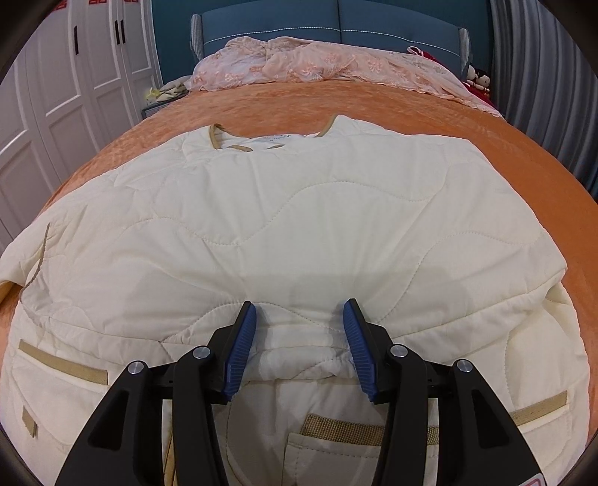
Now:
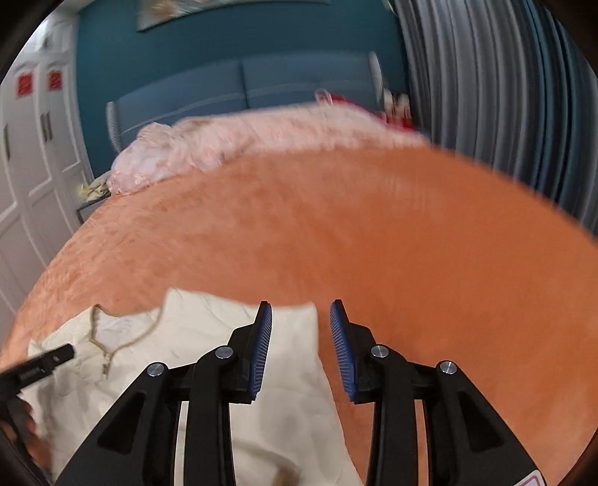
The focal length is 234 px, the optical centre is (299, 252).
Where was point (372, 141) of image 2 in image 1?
[457, 98]
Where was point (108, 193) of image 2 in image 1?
[185, 94]
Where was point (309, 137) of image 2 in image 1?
[403, 78]
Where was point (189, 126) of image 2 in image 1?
[285, 43]
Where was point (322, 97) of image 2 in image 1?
[414, 52]
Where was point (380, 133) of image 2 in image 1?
[464, 94]
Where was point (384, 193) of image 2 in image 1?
[478, 131]
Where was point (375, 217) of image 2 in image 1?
[477, 140]
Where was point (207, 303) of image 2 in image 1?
[378, 130]
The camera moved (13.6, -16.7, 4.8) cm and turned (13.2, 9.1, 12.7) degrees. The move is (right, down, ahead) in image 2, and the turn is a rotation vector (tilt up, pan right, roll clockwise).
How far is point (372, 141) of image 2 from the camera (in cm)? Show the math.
In image 1: (457, 98)
Lens distortion: too large to triangulate
Depth ≈ 102.9 cm
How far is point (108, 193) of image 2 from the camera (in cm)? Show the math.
In image 1: (185, 94)
Lens distortion: too large to triangulate
Depth ≈ 113.3 cm
